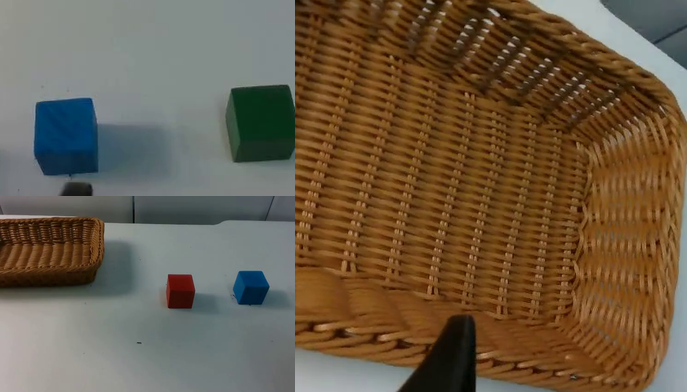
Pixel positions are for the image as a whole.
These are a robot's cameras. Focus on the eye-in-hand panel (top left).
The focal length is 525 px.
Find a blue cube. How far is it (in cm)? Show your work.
Location: (66, 137)
Opposite edges: (66, 99), (66, 174)
Size in the image = 174 − 99 = 75 px
Real size ≈ 6.7 cm
Distance from the camera = focal length × real size / size in the image = 525 × 6.7 / 75 = 46.9 cm
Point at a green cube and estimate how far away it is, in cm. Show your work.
Location: (263, 122)
Opposite edges: (261, 86), (265, 160)
Size in the image = √((265 − 261)² + (160 − 86)²) = 74 px
Real size ≈ 6.5 cm
Distance from the camera = focal length × real size / size in the image = 525 × 6.5 / 74 = 46.1 cm
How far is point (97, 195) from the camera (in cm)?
45.7
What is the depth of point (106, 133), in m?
0.49
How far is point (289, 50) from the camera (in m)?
0.52
